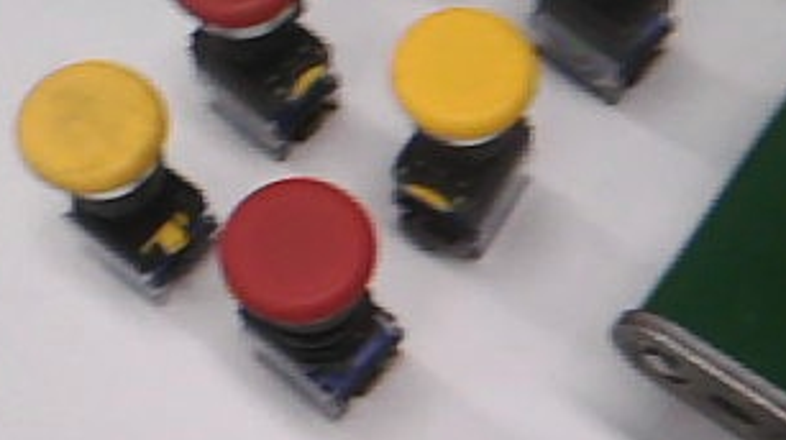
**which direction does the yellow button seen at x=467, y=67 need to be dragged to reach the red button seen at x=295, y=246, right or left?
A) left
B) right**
A) left

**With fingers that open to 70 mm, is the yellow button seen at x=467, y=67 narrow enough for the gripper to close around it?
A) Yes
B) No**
A) Yes

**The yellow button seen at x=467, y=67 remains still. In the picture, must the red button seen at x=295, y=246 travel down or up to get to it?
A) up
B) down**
A) up

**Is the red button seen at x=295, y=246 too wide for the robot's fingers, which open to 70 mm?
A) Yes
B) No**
B) No

